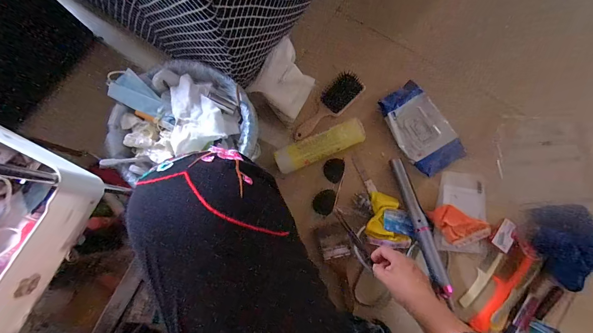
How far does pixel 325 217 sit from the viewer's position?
0.654 metres

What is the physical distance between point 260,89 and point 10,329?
51.4 cm

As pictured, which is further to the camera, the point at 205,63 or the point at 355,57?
the point at 355,57

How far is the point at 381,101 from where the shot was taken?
0.675 metres

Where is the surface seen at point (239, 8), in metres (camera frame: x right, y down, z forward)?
(-0.074, -0.206, 0.380)

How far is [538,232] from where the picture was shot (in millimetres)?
619

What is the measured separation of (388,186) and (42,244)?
0.598 meters

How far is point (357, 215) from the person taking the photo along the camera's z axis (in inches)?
25.04

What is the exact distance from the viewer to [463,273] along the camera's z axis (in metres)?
0.628

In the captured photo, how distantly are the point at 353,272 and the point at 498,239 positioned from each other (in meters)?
0.317

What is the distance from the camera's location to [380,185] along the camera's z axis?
2.204 ft

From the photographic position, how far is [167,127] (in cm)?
49.2

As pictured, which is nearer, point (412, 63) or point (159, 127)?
point (159, 127)

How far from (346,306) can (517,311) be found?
1.168ft

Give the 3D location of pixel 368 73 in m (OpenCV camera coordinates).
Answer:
(0.187, -0.242, 0.755)

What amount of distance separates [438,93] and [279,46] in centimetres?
41.6

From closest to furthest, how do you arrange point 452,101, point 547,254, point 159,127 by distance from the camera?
point 159,127 → point 547,254 → point 452,101

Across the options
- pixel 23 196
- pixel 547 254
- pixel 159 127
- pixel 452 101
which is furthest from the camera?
pixel 452 101

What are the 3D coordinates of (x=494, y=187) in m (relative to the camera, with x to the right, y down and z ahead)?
(0.453, 0.048, 0.667)

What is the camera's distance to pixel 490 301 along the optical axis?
617 mm

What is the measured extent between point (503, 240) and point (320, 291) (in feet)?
1.324

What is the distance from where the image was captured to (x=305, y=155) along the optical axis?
0.646 m

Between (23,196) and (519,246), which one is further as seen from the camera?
(519,246)
